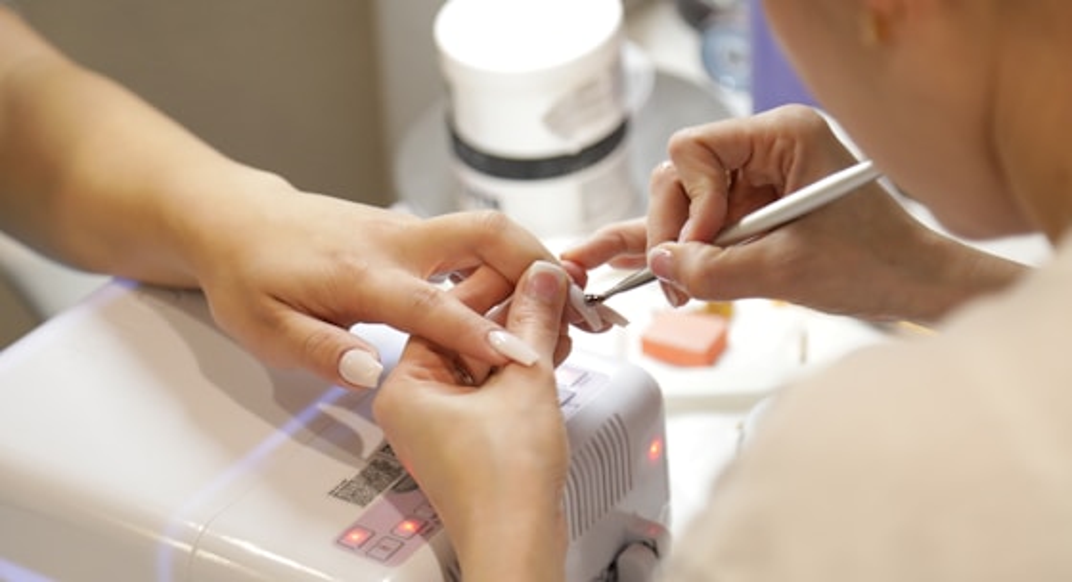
Edge to edge, the metal manicure tool at x=768, y=219 spans 0.8 centimetres.
Measured point to point, the pink sponge block at x=686, y=337 and the metal manicure tool at x=768, y=219 are 13.8 centimetres apart.
Judging from the image, the pink sponge block at x=686, y=337 is about 3.6 centimetres long.
The depth of the pink sponge block at x=686, y=337 is 94.0 centimetres.
